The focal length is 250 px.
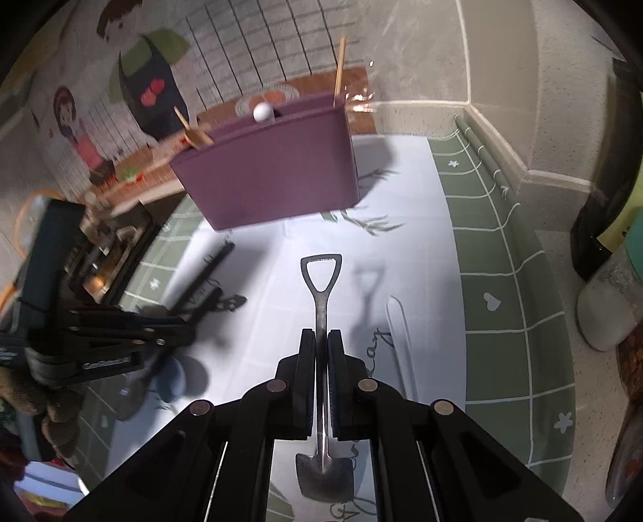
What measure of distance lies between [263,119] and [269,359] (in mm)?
229

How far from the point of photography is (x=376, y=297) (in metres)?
0.18

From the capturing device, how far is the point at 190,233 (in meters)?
0.30

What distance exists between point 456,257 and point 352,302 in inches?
3.66

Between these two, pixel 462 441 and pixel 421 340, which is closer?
pixel 462 441

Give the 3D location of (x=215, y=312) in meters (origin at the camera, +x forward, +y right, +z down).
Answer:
(0.208, -0.096, 0.046)

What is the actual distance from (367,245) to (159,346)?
187mm

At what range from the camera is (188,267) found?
0.854 feet

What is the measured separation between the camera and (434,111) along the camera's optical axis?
28.7cm

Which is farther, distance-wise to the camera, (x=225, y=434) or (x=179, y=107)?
(x=179, y=107)

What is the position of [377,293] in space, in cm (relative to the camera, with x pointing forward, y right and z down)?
(18.0, 4.1, 2.4)

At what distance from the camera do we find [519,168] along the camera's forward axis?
15.5 centimetres

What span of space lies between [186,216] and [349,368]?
0.34 meters

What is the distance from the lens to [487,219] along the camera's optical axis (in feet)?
0.63

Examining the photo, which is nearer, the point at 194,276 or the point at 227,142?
the point at 227,142

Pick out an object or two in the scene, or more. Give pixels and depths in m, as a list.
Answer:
- mat (499, 282): 0.154 m

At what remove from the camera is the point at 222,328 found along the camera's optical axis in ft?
0.64

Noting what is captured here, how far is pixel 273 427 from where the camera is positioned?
0.209ft
